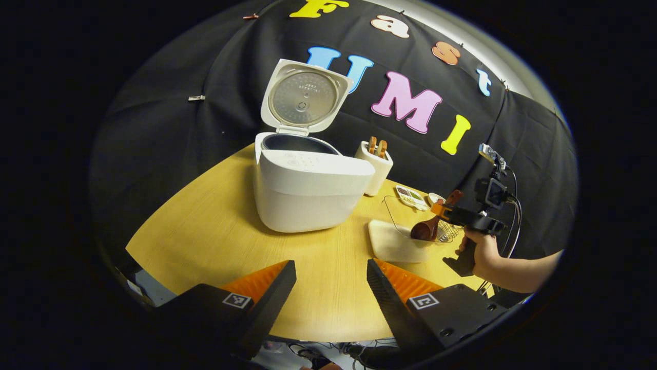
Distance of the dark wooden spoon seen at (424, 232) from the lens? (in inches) 15.3 in.
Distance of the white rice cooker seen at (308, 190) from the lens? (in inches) 10.3 in.
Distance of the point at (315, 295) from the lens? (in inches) 8.9 in.
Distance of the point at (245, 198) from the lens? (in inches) 15.3 in.
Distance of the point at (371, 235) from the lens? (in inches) 15.5 in.
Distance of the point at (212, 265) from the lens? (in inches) 8.0 in.
